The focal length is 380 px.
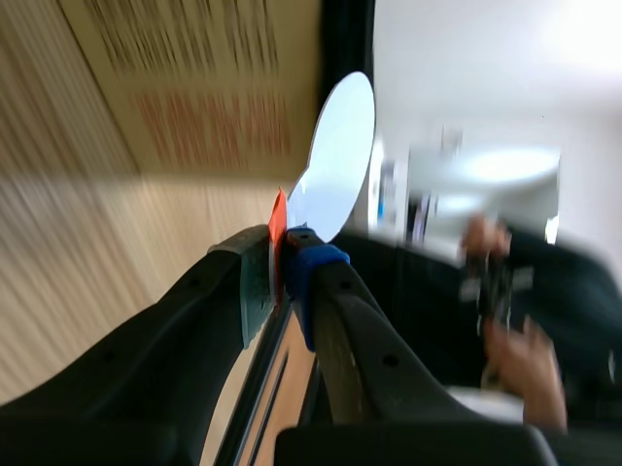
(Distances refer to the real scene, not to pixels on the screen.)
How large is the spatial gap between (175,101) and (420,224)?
3.07 metres

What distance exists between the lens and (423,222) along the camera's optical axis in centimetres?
308.6

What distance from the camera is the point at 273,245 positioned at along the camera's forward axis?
116 millimetres

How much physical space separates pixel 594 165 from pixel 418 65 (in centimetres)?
133.2

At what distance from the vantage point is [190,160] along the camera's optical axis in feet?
0.58

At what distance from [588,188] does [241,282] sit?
9.282 ft

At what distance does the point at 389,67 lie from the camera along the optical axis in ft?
6.55

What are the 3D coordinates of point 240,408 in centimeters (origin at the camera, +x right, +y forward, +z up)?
(-8.0, 39.5, -18.6)

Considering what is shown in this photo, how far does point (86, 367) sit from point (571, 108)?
8.818 ft

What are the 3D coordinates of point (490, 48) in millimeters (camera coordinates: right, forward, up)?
(779, 1694, 823)

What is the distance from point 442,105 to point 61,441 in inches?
102.51

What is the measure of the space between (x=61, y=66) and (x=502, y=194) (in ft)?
10.20

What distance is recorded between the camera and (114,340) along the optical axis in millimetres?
68

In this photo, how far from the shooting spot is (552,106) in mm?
2183

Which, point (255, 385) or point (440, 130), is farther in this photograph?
point (440, 130)

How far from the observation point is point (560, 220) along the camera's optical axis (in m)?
2.39

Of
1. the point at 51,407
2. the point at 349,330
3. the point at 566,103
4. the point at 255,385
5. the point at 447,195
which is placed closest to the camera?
the point at 51,407

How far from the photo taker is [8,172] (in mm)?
138

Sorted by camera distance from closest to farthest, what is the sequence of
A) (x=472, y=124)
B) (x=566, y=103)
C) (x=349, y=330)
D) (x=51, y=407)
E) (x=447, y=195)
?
1. (x=51, y=407)
2. (x=349, y=330)
3. (x=566, y=103)
4. (x=472, y=124)
5. (x=447, y=195)

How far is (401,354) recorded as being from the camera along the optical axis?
2.69 inches

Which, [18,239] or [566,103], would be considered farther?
[566,103]

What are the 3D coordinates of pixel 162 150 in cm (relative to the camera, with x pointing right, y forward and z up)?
(-7.3, 17.8, 3.8)
